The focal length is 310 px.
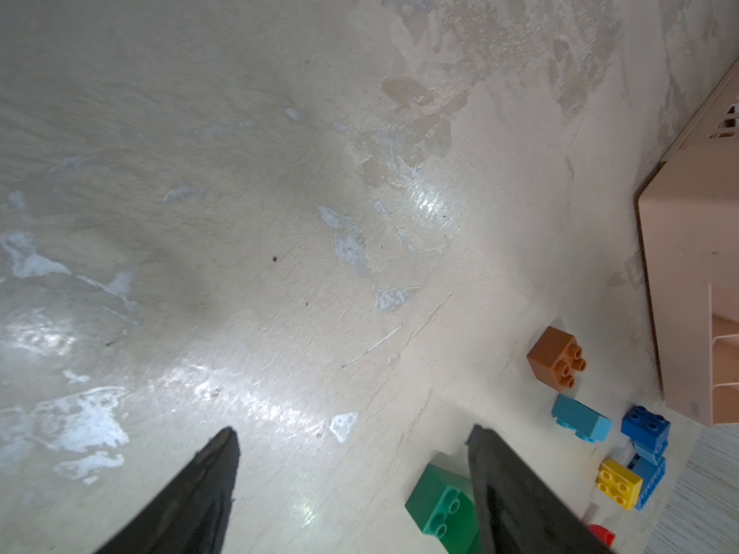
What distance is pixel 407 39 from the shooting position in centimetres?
13.5

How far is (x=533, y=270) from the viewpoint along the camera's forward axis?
21.8 cm

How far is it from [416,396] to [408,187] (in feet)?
0.374

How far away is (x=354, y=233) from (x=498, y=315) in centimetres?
12.2

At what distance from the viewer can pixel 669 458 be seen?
0.502 meters

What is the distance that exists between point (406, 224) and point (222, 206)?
0.085m

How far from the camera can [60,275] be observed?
9.5 centimetres

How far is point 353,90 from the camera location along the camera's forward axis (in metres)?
0.128

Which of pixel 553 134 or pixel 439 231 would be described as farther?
pixel 553 134

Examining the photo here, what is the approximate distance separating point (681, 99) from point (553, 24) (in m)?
0.188

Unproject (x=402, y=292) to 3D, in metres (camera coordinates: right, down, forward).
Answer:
(0.017, 0.007, 0.165)

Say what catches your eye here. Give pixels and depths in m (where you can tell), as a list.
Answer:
- peach slotted file organiser (722, 288)
- yellow brick (618, 481): 0.351 m
- light blue brick (581, 425): 0.261 m
- dark blue brick (645, 425): 0.355 m
- orange-brown brick (556, 361): 0.227 m

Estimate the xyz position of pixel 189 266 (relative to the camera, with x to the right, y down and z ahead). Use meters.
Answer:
(-0.067, -0.004, 0.113)

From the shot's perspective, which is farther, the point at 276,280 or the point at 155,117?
the point at 276,280

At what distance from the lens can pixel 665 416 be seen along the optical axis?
1.439 ft

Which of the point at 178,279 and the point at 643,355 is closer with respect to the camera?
the point at 178,279

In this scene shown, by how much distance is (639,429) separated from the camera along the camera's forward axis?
1.167 ft

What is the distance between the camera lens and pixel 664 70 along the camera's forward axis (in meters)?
0.247
